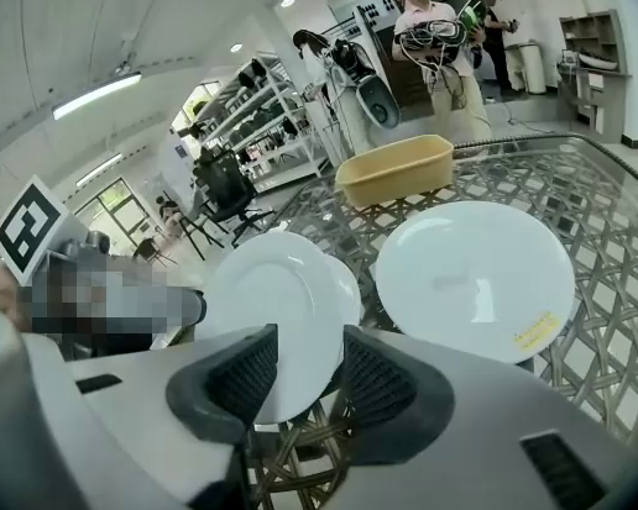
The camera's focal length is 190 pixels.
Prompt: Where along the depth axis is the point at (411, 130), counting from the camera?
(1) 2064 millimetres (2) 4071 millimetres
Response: 1

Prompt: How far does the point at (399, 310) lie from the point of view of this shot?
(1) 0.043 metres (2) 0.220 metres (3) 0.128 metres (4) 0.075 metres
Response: 3

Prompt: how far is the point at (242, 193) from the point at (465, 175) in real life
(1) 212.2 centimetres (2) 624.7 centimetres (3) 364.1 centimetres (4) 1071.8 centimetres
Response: 1

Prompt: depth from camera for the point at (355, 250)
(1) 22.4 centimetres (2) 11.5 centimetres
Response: 1

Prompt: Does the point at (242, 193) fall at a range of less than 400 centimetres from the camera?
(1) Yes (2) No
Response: 1

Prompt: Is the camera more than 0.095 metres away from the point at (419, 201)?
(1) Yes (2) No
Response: 1

